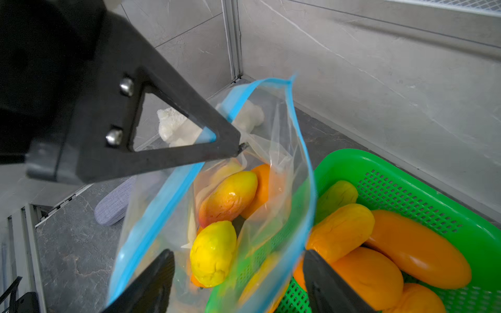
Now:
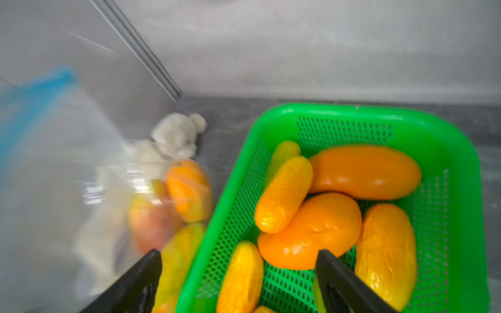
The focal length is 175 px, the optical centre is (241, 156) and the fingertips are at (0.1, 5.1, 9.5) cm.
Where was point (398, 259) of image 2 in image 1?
out of view
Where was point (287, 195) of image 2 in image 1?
[348, 237]
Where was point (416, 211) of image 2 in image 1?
[450, 307]
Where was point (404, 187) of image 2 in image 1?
[451, 283]
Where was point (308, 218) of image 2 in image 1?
[356, 266]
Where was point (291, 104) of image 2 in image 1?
[369, 154]
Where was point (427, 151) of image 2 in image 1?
[487, 264]
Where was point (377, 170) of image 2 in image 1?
[433, 256]
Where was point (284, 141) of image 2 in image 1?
[345, 181]
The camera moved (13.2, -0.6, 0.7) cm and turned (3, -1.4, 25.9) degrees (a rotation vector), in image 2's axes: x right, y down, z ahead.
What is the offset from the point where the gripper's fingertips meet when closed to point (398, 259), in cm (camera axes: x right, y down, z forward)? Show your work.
Match in image 1: out of view, so can't triangulate
Estimated depth: about 19.5 cm
Right of the camera: about 17.6 cm
Down from the camera: about 10.6 cm
Offset = (right, down, depth) - fingertips = (17.6, 10.6, 19.5) - (0.1, 5.1, 9.5) = (17.5, 5.5, 10.0) cm
Would the fingertips close on that exact spot? no
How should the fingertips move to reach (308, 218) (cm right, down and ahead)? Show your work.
Match in image 1: (356, 266)
Lens distortion: small
With the camera's turn undone = (356, 266) rotated by (-3, 1.4, -25.9) degrees = (406, 215)
Parallax in x = 406 - 308 = 98 px
Pixels from centre = 406 - 241 = 165 px
Depth = (focal length * move right - pixels from centre * move ahead) / parallax = (175 * 13.2 - 165 * 0.7) / 98 = (2310 - 115.5) / 98 = 2194.5 / 98 = 22.4 cm
Right of the camera: about 8.5 cm
Down from the camera: about 7.4 cm
Offset = (right, down, depth) - fingertips = (8.5, 7.4, 22.4) - (0.1, 5.1, 9.5) = (8.4, 2.3, 12.9) cm
Would the fingertips close on that exact spot? no
